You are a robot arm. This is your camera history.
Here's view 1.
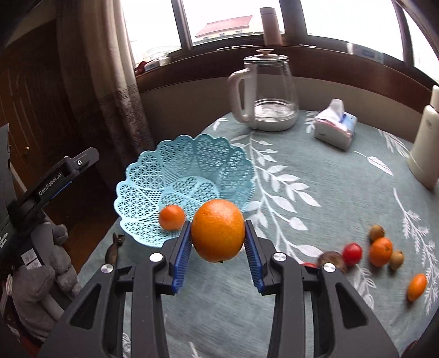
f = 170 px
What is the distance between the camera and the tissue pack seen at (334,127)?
Approx. 296 millimeters.
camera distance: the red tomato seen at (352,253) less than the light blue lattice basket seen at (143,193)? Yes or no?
Yes.
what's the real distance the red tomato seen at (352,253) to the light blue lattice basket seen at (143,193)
Approx. 330 millimeters.
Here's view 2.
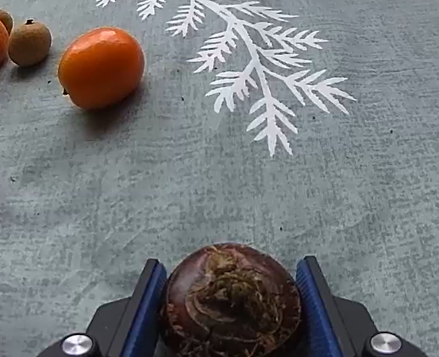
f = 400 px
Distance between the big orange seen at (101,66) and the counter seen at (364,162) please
Approx. 119 millimeters.
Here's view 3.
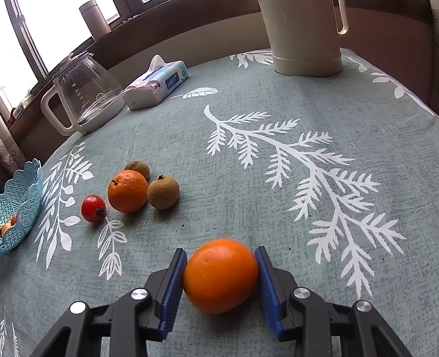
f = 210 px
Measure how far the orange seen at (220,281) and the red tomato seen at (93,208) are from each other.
Approx. 163 millimeters.
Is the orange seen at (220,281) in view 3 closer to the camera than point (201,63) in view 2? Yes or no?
Yes.
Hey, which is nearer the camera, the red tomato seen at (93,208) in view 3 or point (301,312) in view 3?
Point (301,312) in view 3.
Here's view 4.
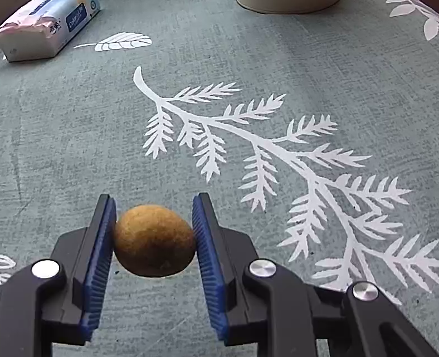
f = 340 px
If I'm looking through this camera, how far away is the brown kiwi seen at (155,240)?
Approx. 105 millimeters.
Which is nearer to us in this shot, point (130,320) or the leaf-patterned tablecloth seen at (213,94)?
Point (130,320).
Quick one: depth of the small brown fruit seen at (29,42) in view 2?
Approx. 203 millimeters.
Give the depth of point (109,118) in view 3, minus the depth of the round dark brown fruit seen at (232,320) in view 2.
355 millimeters.
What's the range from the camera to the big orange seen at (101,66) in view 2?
Approx. 165 millimeters.
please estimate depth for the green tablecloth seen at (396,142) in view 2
Approx. 155 millimeters.
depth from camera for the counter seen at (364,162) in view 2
Approx. 150 millimeters.
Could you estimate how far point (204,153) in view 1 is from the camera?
Approx. 312 millimeters.
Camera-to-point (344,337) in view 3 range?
Approx. 54 millimeters.
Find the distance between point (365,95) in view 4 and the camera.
Approx. 214 millimeters.
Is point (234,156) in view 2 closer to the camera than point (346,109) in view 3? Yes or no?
Yes.
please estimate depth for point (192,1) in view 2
Approx. 238 millimeters.
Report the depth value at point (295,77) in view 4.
Approx. 237 millimeters.
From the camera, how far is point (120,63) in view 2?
Approx. 168 millimeters.
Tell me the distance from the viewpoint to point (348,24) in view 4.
Approx. 277 millimeters.
